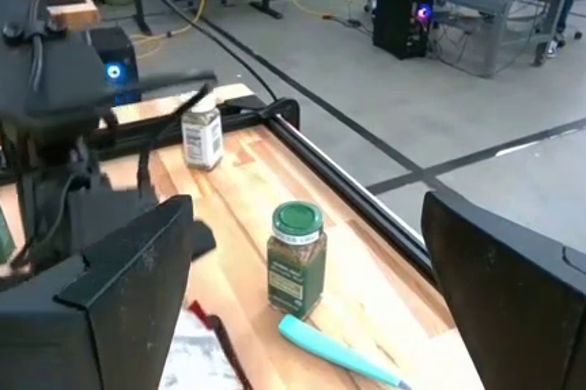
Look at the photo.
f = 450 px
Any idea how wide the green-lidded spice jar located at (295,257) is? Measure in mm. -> 53 millimetres or so.
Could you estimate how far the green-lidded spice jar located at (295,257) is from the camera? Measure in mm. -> 379 millimetres, roughly.
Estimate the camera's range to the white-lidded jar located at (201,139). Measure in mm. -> Its depth is about 612 millimetres.
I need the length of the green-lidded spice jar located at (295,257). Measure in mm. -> About 112 millimetres.
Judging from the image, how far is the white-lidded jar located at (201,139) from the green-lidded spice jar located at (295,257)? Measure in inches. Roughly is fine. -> Roughly 11 inches.
